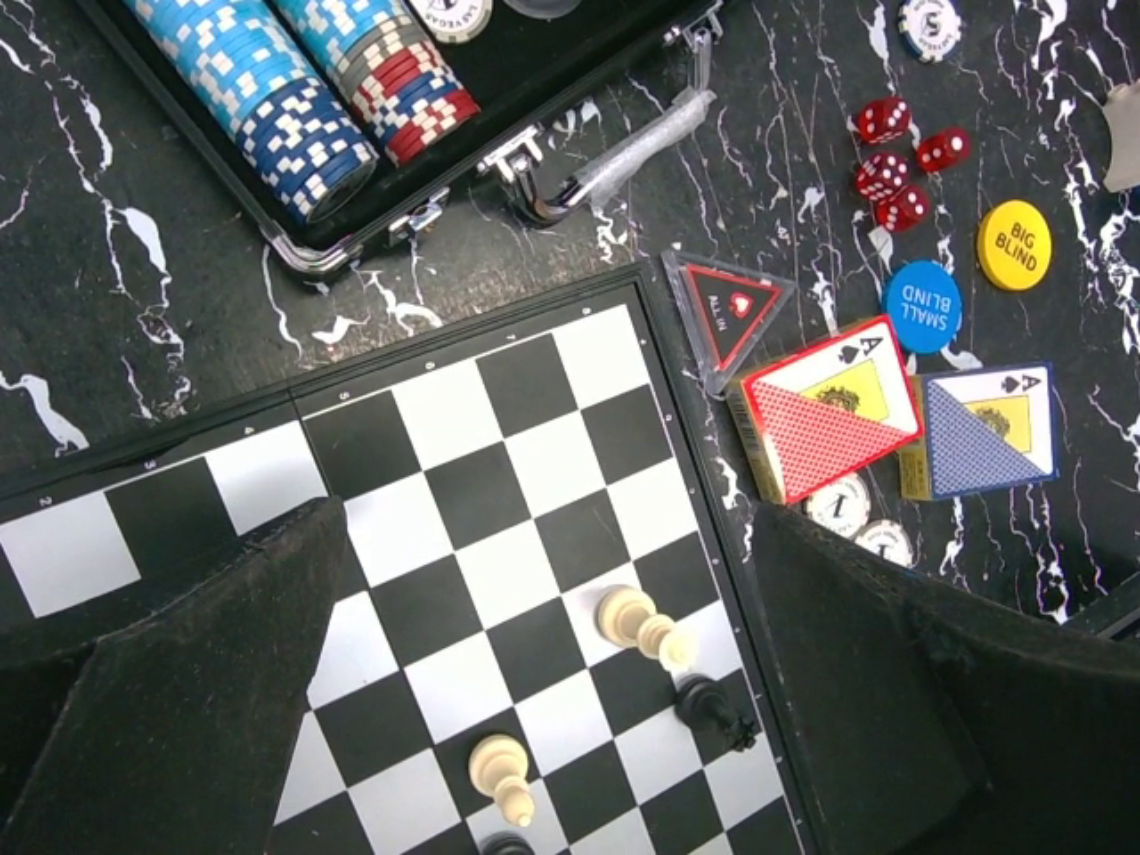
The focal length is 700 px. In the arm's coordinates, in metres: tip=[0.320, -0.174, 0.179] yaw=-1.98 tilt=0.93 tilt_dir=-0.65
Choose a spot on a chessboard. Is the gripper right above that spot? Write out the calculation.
Chessboard: at (481, 481)
Going straight down, the gripper lands at: (442, 484)
Offset right in the picture ≈ 0.016 m
Offset up in the picture ≈ 0.000 m
Picture right, in the arm's axes = (cos(yaw), sin(yaw)) = (cos(-1.98), sin(-1.98)) = (-0.398, -0.917)
Picture up, in the arm's axes = (-sin(yaw), cos(yaw)) = (0.917, -0.398)
Move = offset right × picture right + offset up × picture up = 0.016 × (-0.398, -0.917) + 0.000 × (0.917, -0.398) = (-0.006, -0.015) m
New position = tip + move = (0.320, -0.174) + (-0.006, -0.015) = (0.314, -0.189) m
Distance to move = √((-0.006)² + (-0.015)²) = 0.016 m
Lined up (within 0.02 m)? 0.016 < 0.02, so yes
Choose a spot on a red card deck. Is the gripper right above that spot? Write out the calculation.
Red card deck: at (830, 405)
Going straight down, the gripper lands at: (442, 484)
Offset right in the picture ≈ 0.187 m
Offset up in the picture ≈ 0.036 m
Picture right, in the arm's axes = (cos(yaw), sin(yaw)) = (cos(-1.98), sin(-1.98)) = (-0.398, -0.917)
Picture up, in the arm's axes = (-sin(yaw), cos(yaw)) = (0.917, -0.398)
Move = offset right × picture right + offset up × picture up = 0.187 × (-0.398, -0.917) + 0.036 × (0.917, -0.398) = (-0.041, -0.186) m
New position = tip + move = (0.320, -0.174) + (-0.041, -0.186) = (0.279, -0.360) m
Distance to move = √((-0.041)² + (-0.186)²) = 0.190 m
Lined up (within 0.02 m)? 0.190 ≥ 0.02, so no
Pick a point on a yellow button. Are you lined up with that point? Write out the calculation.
Yellow button: at (1014, 244)
Going straight down, the gripper lands at: (442, 484)
Offset right in the picture ≈ 0.322 m
Offset up in the picture ≈ 0.132 m
Picture right, in the arm's axes = (cos(yaw), sin(yaw)) = (cos(-1.98), sin(-1.98)) = (-0.398, -0.917)
Picture up, in the arm's axes = (-sin(yaw), cos(yaw)) = (0.917, -0.398)
Move = offset right × picture right + offset up × picture up = 0.322 × (-0.398, -0.917) + 0.132 × (0.917, -0.398) = (-0.007, -0.348) m
New position = tip + move = (0.320, -0.174) + (-0.007, -0.348) = (0.313, -0.522) m
Distance to move = √((-0.007)² + (-0.348)²) = 0.348 m
Lined up (within 0.02 m)? 0.348 ≥ 0.02, so no
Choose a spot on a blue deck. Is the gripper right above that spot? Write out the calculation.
Blue deck: at (985, 428)
Going straight down, the gripper lands at: (442, 484)
Offset right in the picture ≈ 0.287 m
Offset up in the picture ≈ 0.027 m
Picture right, in the arm's axes = (cos(yaw), sin(yaw)) = (cos(-1.98), sin(-1.98)) = (-0.398, -0.917)
Picture up, in the arm's axes = (-sin(yaw), cos(yaw)) = (0.917, -0.398)
Move = offset right × picture right + offset up × picture up = 0.287 × (-0.398, -0.917) + 0.027 × (0.917, -0.398) = (-0.089, -0.274) m
New position = tip + move = (0.320, -0.174) + (-0.089, -0.274) = (0.231, -0.448) m
Distance to move = √((-0.089)² + (-0.274)²) = 0.288 m
Lined up (within 0.02 m)? 0.288 ≥ 0.02, so no
